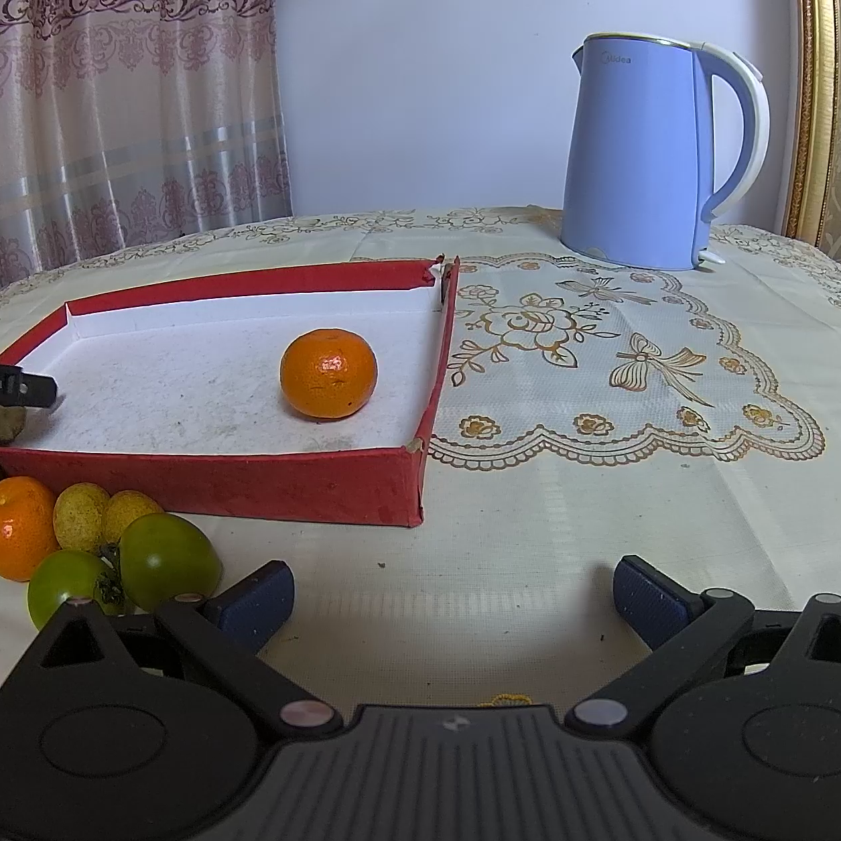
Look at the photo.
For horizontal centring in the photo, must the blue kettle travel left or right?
left

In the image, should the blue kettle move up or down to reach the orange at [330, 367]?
down

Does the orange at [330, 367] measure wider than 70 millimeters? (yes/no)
no

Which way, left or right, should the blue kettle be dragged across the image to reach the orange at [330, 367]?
left

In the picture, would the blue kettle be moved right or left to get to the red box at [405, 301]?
left

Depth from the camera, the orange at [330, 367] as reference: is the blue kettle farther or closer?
farther

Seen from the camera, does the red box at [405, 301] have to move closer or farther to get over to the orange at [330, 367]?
closer

